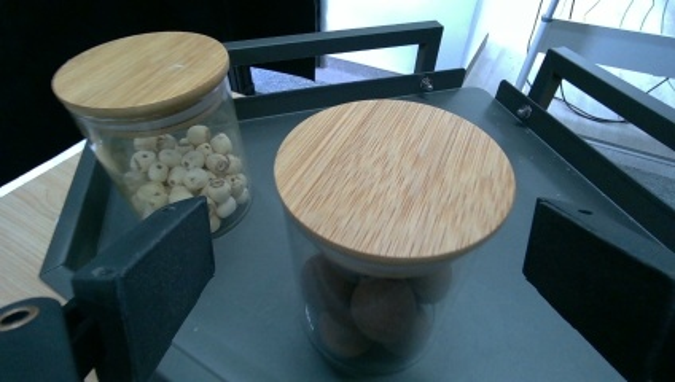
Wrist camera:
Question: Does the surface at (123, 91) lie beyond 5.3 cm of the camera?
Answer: Yes.

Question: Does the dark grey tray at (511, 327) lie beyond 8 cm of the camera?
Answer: Yes.

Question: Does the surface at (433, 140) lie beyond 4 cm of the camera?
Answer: Yes.

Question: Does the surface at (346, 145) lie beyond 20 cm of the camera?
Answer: No.

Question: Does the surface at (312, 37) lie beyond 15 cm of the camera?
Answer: Yes.

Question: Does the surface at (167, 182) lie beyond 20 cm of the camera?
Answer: No.

